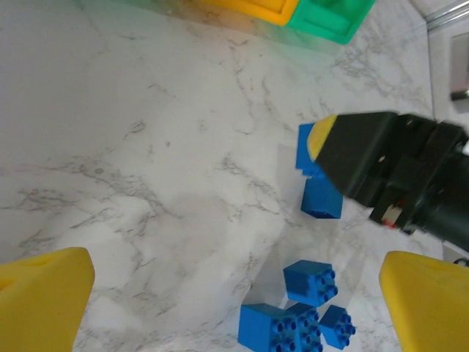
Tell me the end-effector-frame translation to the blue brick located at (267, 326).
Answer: Right 25 mm; down 147 mm; forward 72 mm
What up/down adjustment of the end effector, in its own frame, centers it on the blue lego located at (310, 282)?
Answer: Down 150 mm
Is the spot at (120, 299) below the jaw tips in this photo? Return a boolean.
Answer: True
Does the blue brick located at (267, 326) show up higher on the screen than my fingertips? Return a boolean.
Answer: False
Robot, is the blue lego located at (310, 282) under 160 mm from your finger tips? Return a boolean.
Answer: False
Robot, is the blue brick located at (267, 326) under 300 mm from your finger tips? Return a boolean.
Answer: True
